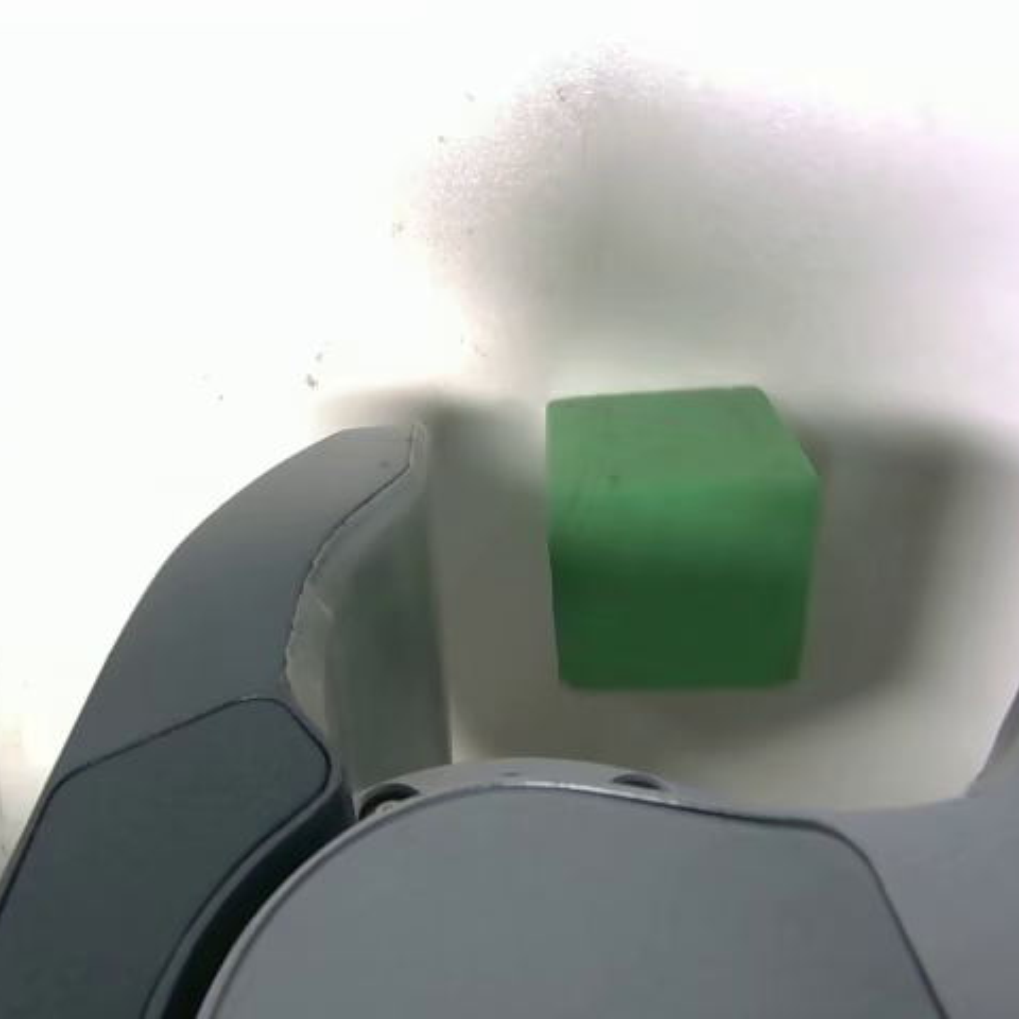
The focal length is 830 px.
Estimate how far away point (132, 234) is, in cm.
15.8
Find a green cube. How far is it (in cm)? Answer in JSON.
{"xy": [684, 493], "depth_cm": 12.3}
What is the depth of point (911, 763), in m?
0.190
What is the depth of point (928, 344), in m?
0.147
